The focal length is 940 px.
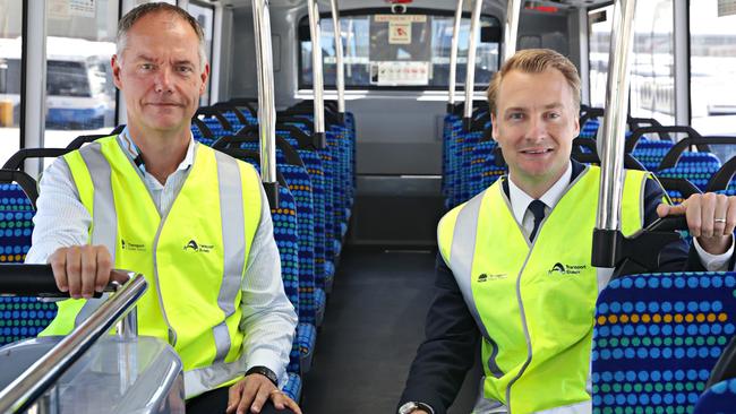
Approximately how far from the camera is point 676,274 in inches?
64.9

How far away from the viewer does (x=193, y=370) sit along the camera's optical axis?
2.21 meters

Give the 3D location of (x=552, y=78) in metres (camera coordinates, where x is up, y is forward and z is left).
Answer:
(0.29, 2.13, -0.42)

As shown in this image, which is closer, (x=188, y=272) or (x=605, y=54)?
(x=188, y=272)

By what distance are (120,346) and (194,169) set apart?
0.98m

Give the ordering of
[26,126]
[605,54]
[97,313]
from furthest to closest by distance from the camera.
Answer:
[605,54]
[26,126]
[97,313]

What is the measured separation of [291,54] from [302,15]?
465 mm

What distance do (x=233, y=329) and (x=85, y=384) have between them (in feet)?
3.58

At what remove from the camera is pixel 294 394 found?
8.83ft

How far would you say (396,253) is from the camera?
8.26m

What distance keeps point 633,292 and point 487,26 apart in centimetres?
881

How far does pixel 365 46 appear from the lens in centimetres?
1023

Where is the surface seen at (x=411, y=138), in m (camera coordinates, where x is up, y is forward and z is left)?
(0.72, 9.89, -0.46)

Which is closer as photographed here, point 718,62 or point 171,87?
point 171,87

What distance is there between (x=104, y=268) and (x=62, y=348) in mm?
569

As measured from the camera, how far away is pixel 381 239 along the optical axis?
8.67 metres

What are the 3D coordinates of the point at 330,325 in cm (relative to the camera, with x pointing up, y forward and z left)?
(-71, 562, 23)

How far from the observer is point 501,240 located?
7.01 feet

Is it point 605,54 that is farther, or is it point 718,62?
point 605,54

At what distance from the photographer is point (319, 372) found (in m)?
4.69

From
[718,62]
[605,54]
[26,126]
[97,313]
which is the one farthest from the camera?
[605,54]

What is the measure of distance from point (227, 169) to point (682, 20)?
5222 millimetres

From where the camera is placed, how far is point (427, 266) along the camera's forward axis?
25.0ft
